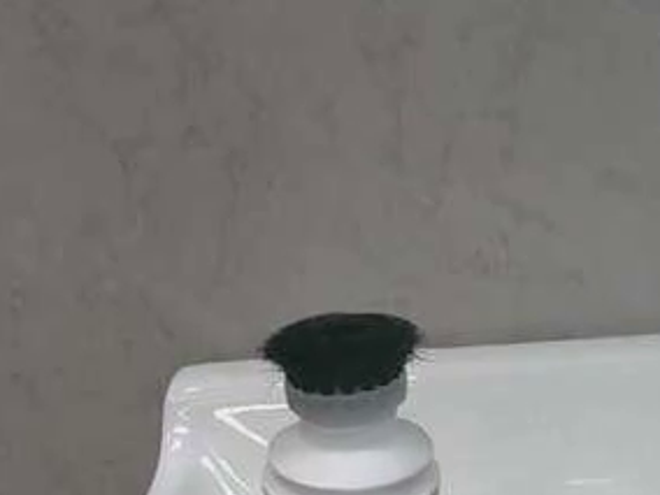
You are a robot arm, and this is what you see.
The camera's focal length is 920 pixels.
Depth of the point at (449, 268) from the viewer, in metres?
Roughly 0.36 m.
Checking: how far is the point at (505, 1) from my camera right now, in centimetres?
Roughly 33 cm.
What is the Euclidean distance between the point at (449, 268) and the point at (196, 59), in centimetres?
Roughly 13 cm.
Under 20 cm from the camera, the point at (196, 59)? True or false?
False.
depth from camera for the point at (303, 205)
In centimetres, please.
Roughly 36 cm.
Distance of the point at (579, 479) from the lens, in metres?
Roughly 0.33 m.
